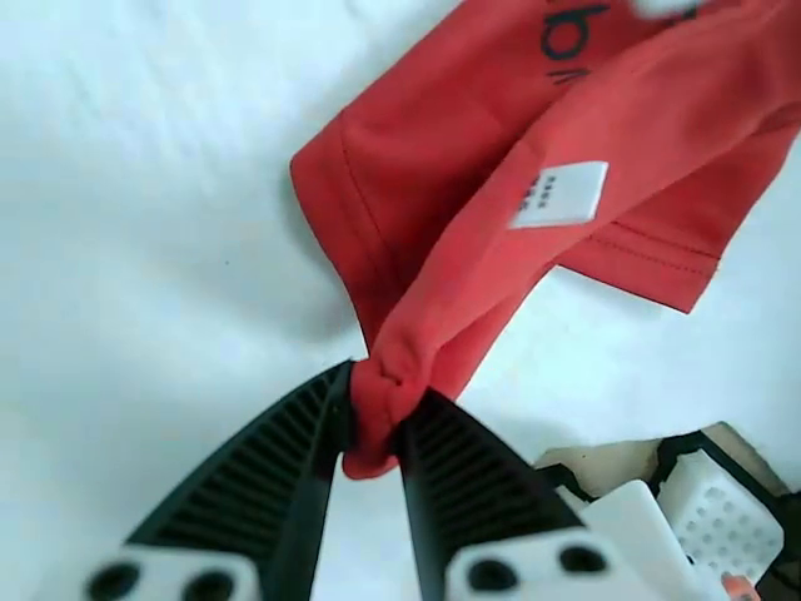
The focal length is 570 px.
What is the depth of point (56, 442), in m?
0.203
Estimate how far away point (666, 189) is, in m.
0.157
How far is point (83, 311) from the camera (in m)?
0.180
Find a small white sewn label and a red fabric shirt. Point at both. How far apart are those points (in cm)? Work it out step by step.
Small white sewn label: at (563, 197), depth ≈ 13.4 cm
Red fabric shirt: at (413, 182), depth ≈ 14.7 cm
Offset in the image plane ≈ 3.5 cm
Depth offset = 14.7 - 13.4 = 1.3 cm
Straight-line distance = √(offset in the image plane² + depth offset²) = √(3.5² + 1.3²) = 3.7 cm
